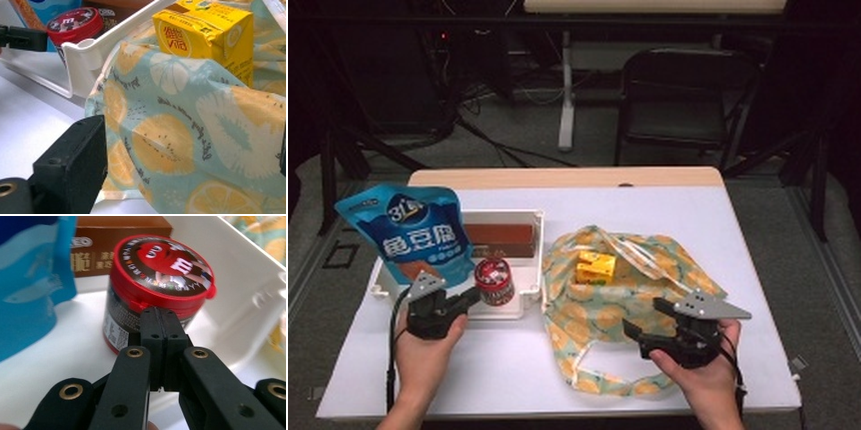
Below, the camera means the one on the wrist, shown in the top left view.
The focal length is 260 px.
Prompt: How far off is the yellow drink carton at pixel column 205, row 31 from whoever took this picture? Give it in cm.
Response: Approx. 16.2 cm.

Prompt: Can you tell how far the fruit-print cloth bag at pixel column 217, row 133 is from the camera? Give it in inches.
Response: Approx. 5.1 in.

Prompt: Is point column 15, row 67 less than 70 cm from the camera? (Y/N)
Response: Y.

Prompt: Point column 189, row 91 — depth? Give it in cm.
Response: Approx. 13.1 cm.

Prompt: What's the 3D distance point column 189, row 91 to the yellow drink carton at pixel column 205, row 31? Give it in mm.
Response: Approx. 52 mm.

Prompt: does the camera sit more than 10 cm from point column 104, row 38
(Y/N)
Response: Y.

